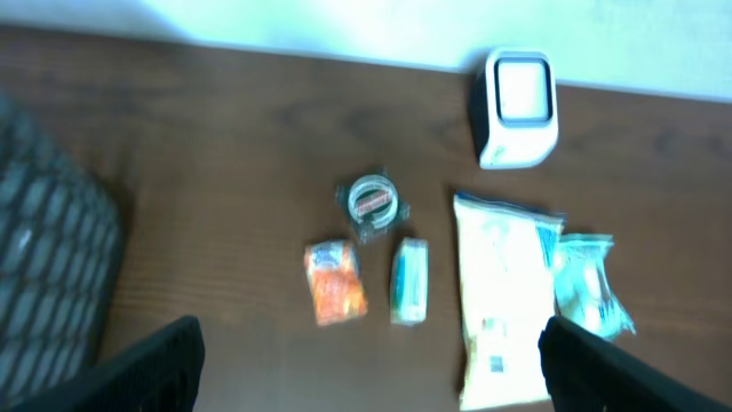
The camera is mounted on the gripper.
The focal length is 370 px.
State the lateral offset of the snack bag at x=332, y=264 with respect to the gripper tips.
Probably 1.5 inches to the left.
Say how far the tool tip is from the grey basket at x=62, y=236.
11.4 inches in a straight line.
The snack bag at x=332, y=264: how far in front of the fingers, along the direction the hand points?
About 9.9 inches, forward only.
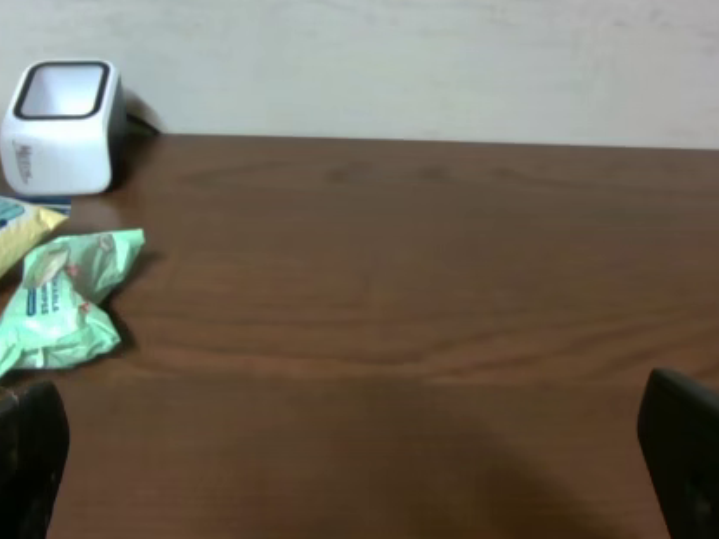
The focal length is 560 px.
State the lateral offset of the snack bag at x=54, y=331 with respect to the gripper tips.
Probably 6.2 inches to the left.
The snack bag at x=54, y=331: how far in front of the fingers, along the direction the hand points?
About 7.0 inches, forward only.
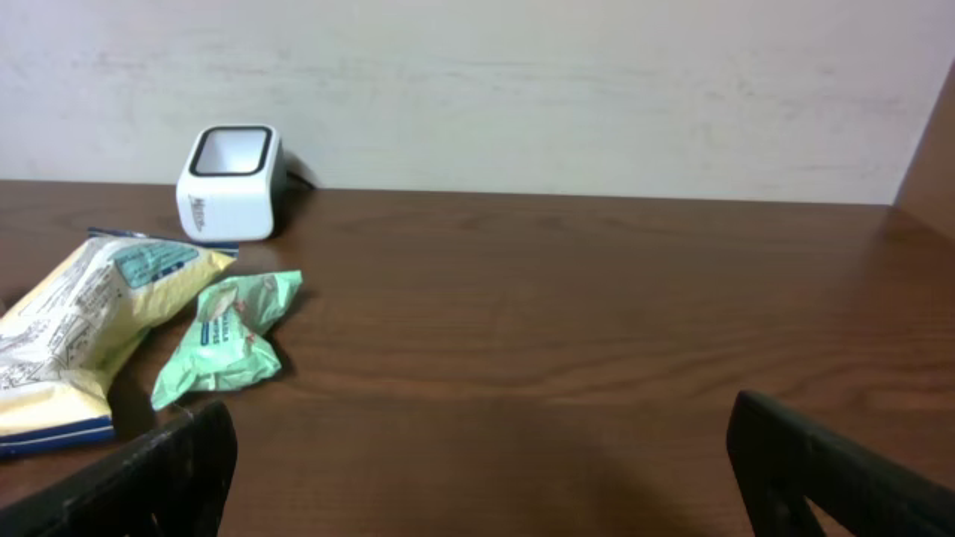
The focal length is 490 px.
State the lateral offset of the snack bag at x=224, y=358 with respect to the gripper tips.
Probably 6.2 inches to the left.
The snack bag at x=224, y=358: how far in front of the fingers, along the direction the hand points?
About 7.0 inches, forward only.
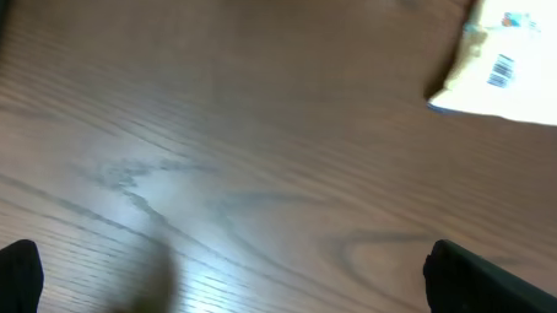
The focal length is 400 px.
State the lateral offset of the barcode at x=501, y=77 with respect to the gripper tips.
Probably 8.1 inches to the right.
The barcode at x=501, y=77: how far in front of the fingers, along the direction the hand points?
About 8.4 inches, forward only.
